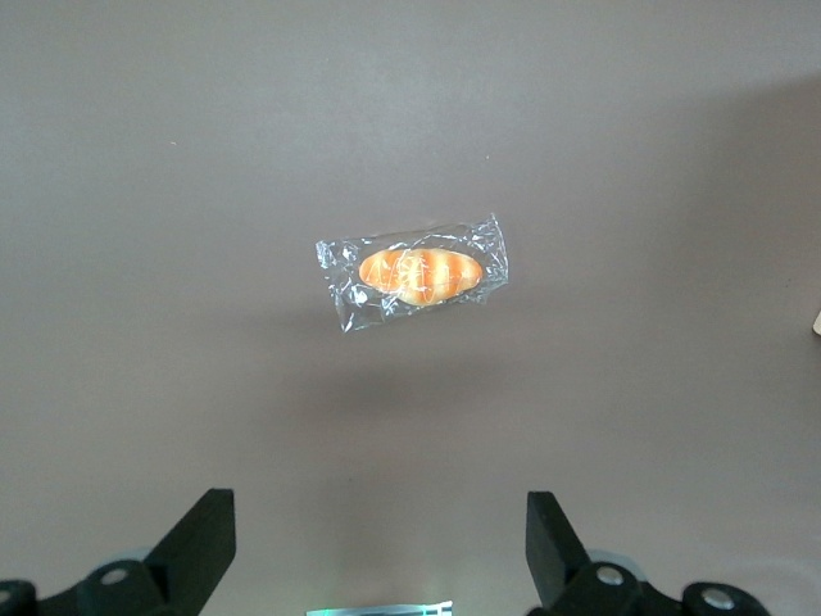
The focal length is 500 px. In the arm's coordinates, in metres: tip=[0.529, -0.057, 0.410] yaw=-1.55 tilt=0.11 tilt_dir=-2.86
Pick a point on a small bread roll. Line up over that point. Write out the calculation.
Small bread roll: at (423, 276)
Spot straight below the gripper: (390, 267)
Offset right in the image ≈ 0.036 m
Offset up in the image ≈ -0.009 m
Image right, in the arm's axes = (cos(yaw), sin(yaw)) = (cos(-1.55), sin(-1.55)) = (0.021, -1.000)
Image up, in the arm's axes = (-sin(yaw), cos(yaw)) = (1.000, 0.021)
Move = offset right × image right + offset up × image up = 0.036 × (0.021, -1.000) + (-0.009) × (1.000, 0.021) = (-0.008, -0.036) m
Target = tip + move = (0.529, -0.057) + (-0.008, -0.036) = (0.521, -0.093) m
Length of the move = √((-0.008)² + (-0.036)²) = 0.037 m
Lined up before moving (within 0.02 m)? 0.037 ≥ 0.02, so no
